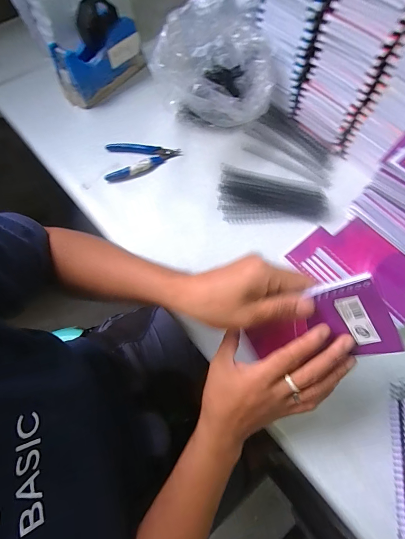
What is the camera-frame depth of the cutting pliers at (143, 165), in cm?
47.8
